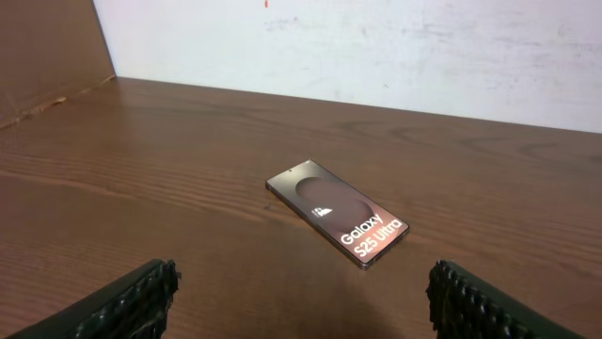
Q: Looking at this frame, how far are the fingertips from the phone?
(A) 23.9 cm
(B) 12.0 cm
(C) 47.5 cm
(D) 94.3 cm
A: A
